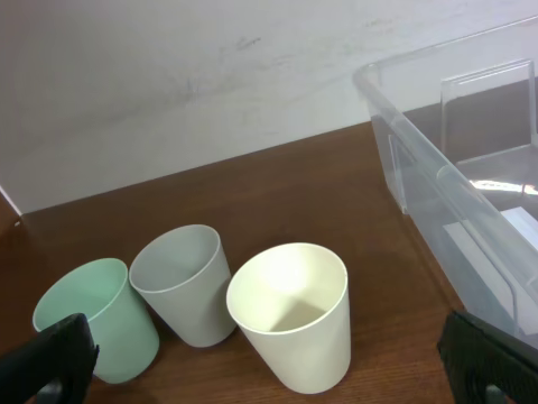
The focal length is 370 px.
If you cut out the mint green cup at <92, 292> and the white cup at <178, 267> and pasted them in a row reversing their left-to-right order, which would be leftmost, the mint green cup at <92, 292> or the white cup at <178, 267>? the white cup
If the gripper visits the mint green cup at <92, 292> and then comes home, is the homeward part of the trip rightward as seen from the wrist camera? yes
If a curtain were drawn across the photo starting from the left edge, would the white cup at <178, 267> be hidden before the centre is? yes
